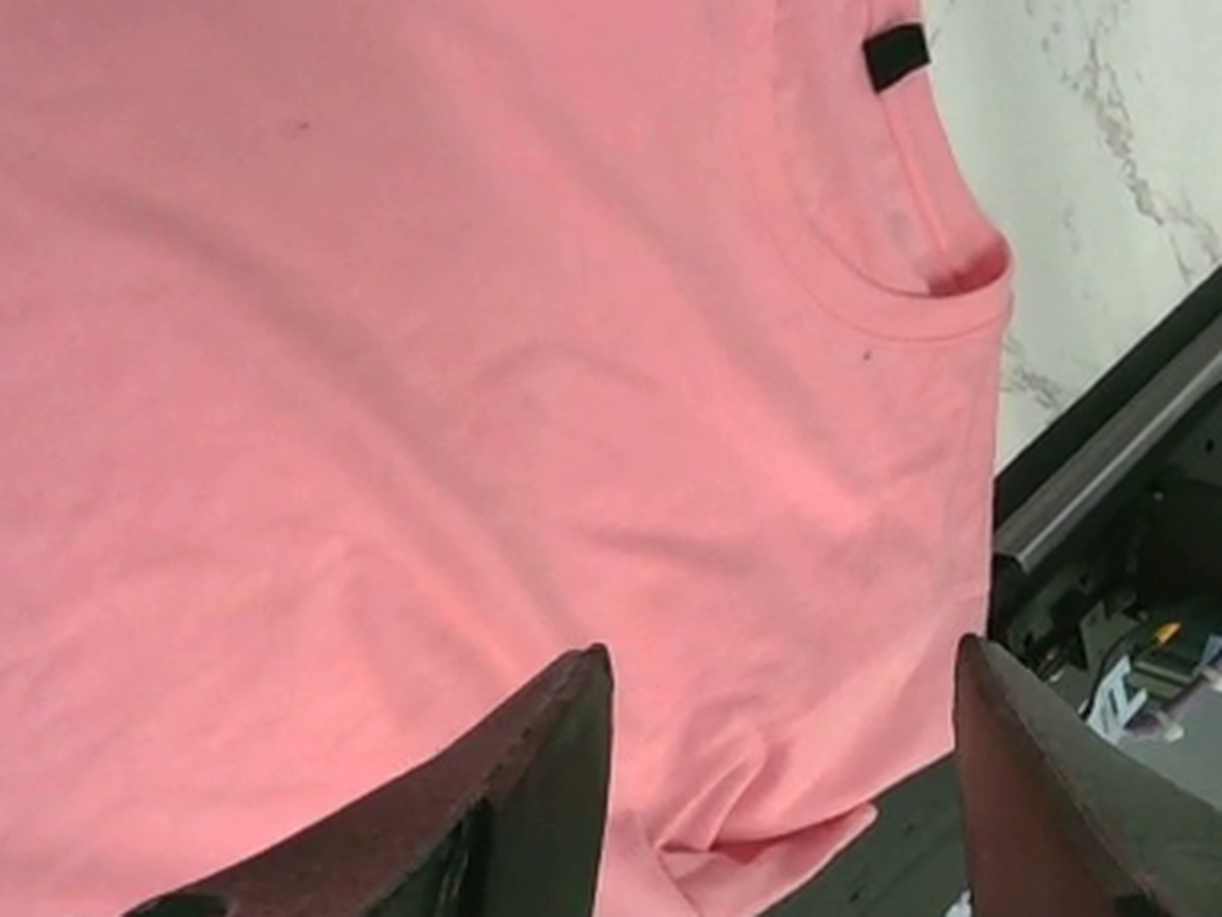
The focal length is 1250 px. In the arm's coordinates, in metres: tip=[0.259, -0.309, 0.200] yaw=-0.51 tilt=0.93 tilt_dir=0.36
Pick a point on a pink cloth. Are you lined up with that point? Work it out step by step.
Pink cloth: pixel (367, 262)
Spot straight below the gripper: (249, 463)
Error right in the picture ≈ 0.031 m
Error up in the picture ≈ 0.045 m
Picture right, in the arm's axes = (cos(yaw), sin(yaw)) = (cos(-0.51), sin(-0.51)) = (0.873, -0.488)
Picture up, in the arm's axes = (-sin(yaw), cos(yaw)) = (0.488, 0.873)
Move = error right × picture right + error up × picture up = 0.031 × (0.873, -0.488) + 0.045 × (0.488, 0.873) = (0.049, 0.024) m
New position = tip + move = (0.259, -0.309) + (0.049, 0.024) = (0.308, -0.285) m
Length of the move = √(0.049² + 0.024²) = 0.055 m
Lined up (within 0.02 m)? 0.055 ≥ 0.02, so no
